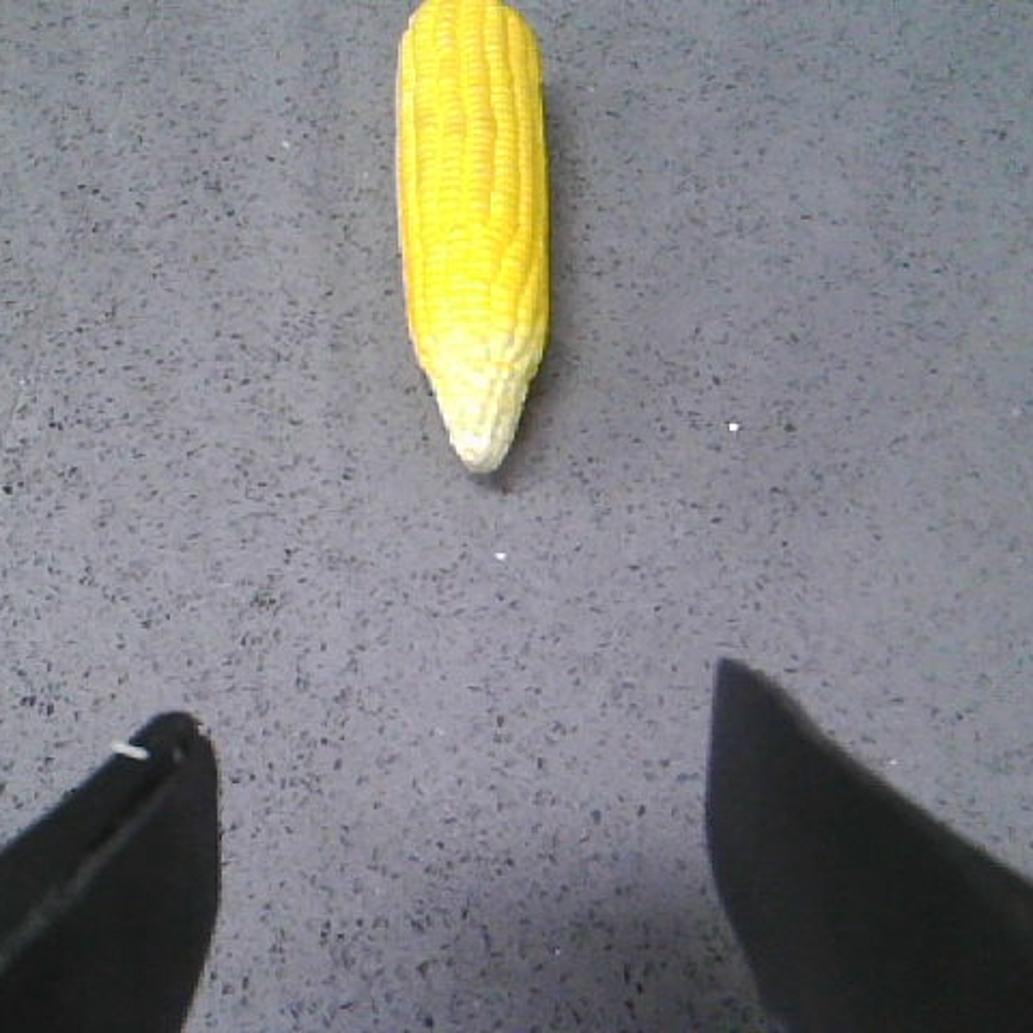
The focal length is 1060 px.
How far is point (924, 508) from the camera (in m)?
0.32
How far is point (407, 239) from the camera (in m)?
0.32
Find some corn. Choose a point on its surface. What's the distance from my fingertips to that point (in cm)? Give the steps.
Where the fingertips would meet: pixel (476, 782), depth ≈ 11.7 cm
Corn: pixel (472, 151), depth ≈ 32.6 cm
Ahead = object depth − fingertip depth = 32.6 − 11.7 = 20.9 cm
Right of the fingertips ≈ 0.4 cm
Down from the fingertips ≈ -13.6 cm
Distance = √(ahead² + right² + down²) = √(20.9² + 0.4² + (-13.6)²) = 24.9 cm
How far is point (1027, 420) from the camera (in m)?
0.34
